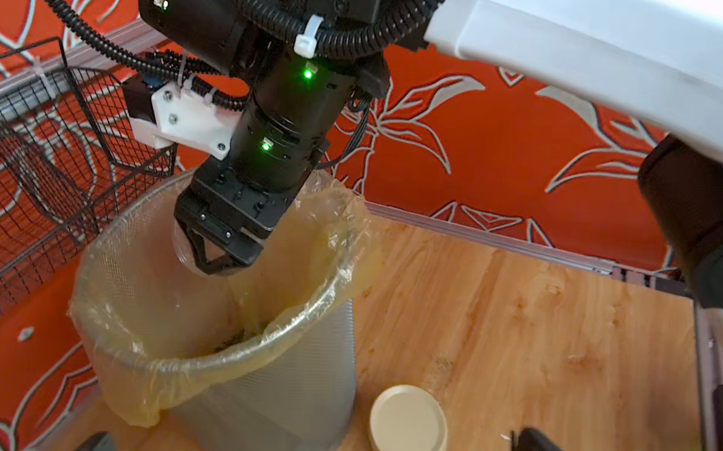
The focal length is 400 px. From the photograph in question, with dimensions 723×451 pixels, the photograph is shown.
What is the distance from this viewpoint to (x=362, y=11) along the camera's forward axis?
7.75 inches

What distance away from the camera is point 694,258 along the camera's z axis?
23.7cm

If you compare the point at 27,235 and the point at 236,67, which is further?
the point at 27,235

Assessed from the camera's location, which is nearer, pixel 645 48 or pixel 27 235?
pixel 645 48

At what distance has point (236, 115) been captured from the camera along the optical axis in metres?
0.288

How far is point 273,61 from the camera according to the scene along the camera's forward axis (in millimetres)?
228

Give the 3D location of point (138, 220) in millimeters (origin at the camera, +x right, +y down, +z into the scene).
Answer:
(-244, -6, 410)

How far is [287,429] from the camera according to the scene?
40.0 centimetres

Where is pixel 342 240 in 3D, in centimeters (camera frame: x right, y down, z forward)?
(-1.9, 1.2, 35.0)

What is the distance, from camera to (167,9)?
0.215 m

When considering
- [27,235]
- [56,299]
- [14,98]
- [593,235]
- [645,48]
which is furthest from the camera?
[593,235]

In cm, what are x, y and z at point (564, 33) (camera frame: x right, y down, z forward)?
(8.7, -7.9, 19.0)

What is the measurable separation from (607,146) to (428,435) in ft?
1.558

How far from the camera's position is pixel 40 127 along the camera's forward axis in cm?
42.0

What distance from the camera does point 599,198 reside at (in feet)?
2.280

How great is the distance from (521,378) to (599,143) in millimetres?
344

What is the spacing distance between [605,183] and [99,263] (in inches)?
27.85

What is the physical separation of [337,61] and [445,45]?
0.182 ft

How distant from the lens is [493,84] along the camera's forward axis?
0.652 metres

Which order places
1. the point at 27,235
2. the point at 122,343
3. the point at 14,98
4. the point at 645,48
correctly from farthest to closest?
the point at 27,235 → the point at 14,98 → the point at 122,343 → the point at 645,48

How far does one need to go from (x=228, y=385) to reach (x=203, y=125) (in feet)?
0.629

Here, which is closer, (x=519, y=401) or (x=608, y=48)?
(x=608, y=48)

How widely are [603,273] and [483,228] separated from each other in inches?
8.12
